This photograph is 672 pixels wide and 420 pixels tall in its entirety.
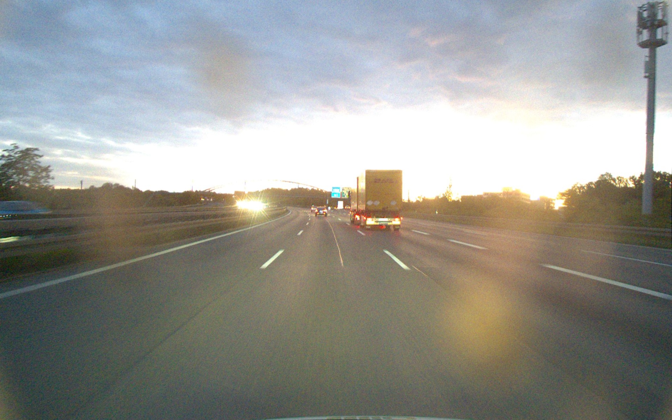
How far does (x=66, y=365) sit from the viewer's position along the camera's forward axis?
5504mm

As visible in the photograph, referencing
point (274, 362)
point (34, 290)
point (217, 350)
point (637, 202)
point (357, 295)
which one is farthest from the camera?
point (637, 202)

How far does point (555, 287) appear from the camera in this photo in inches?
423

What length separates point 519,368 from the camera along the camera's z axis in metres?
5.40

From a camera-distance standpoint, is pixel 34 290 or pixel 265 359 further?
pixel 34 290

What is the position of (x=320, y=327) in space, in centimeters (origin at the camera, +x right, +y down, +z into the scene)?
(-27, 146, 719)

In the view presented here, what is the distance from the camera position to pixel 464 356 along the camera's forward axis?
5.82 meters

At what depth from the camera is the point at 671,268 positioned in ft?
45.6

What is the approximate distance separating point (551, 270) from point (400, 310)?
22.5ft

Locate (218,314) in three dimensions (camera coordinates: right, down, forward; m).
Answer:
(-1.77, 1.47, 8.12)

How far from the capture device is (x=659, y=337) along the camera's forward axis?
6633mm

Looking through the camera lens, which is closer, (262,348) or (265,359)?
(265,359)

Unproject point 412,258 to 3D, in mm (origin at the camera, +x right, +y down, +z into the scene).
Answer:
(2131, 1495, 16984)

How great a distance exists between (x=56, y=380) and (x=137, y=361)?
0.81 meters

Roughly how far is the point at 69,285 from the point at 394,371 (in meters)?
8.28

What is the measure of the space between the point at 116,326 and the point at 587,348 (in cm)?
570

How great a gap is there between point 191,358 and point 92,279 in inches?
297

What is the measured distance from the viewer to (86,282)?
38.3 feet

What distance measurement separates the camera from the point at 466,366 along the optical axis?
550 centimetres

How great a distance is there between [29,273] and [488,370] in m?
10.6

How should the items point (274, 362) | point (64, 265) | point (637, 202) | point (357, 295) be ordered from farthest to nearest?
point (637, 202)
point (64, 265)
point (357, 295)
point (274, 362)

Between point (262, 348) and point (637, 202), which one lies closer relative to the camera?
point (262, 348)

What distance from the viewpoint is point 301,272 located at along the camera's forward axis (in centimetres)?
1351
